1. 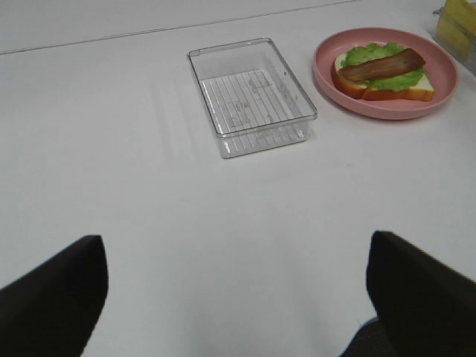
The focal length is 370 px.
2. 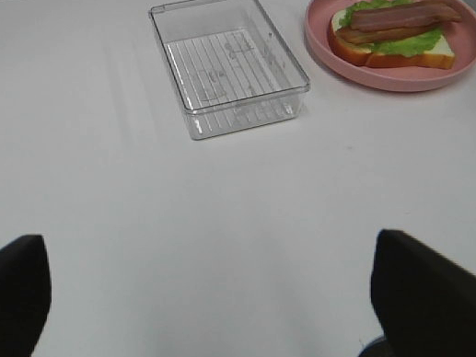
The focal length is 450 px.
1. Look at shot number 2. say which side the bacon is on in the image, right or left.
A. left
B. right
B
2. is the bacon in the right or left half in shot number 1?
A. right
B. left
A
